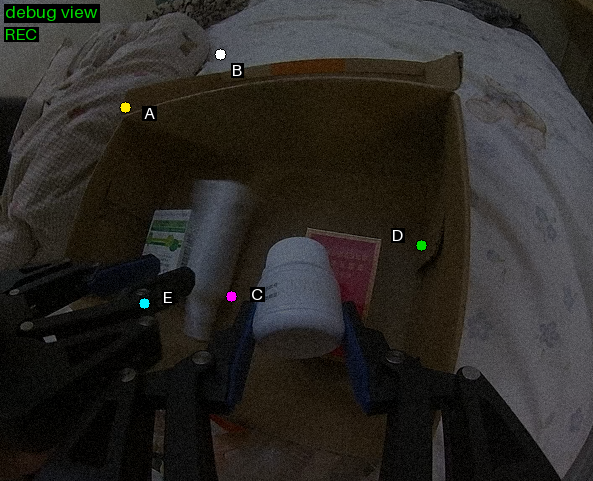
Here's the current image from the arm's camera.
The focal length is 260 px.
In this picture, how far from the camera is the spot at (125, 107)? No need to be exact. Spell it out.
One hundred ninety-three millimetres

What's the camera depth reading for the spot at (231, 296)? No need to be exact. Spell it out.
Two hundred three millimetres

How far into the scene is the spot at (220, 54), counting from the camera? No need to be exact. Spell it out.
Four hundred thirty-six millimetres

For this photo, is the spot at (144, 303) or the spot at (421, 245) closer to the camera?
The spot at (144, 303)

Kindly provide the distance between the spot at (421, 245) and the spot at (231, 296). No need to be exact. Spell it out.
One hundred fifty-four millimetres

